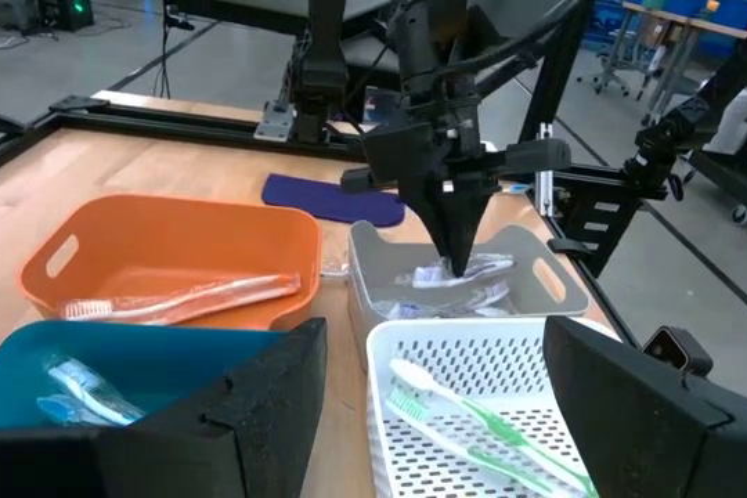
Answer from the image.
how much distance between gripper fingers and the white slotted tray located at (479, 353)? Straight-line range from the fingertips to the white slotted tray located at (479, 353): 0.227 metres.
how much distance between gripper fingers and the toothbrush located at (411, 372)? Straight-line range from the fingertips to the toothbrush located at (411, 372): 0.205 metres.
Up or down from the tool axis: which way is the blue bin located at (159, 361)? In the gripper's frame, the vertical direction toward the blue bin located at (159, 361) is down.
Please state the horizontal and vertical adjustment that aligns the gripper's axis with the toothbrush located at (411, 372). The in-plane displacement from the gripper axis to the toothbrush located at (411, 372) amounts to 0.002 metres to the right and 0.125 metres down.
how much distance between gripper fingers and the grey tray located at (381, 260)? Straight-line range from the fingertips to the grey tray located at (381, 260): 0.339 metres.
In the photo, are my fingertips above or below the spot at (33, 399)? The fingertips appear above the spot at (33, 399) in the photo.
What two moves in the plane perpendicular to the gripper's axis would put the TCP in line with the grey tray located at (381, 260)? To center the grey tray located at (381, 260) on the tool axis, the gripper moves 0.023 metres to the left and 0.104 metres down.
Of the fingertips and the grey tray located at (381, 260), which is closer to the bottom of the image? The fingertips are closer to the bottom edge than the grey tray located at (381, 260).
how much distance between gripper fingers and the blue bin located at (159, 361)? Straight-line range from the fingertips to the blue bin located at (159, 361): 0.266 metres.
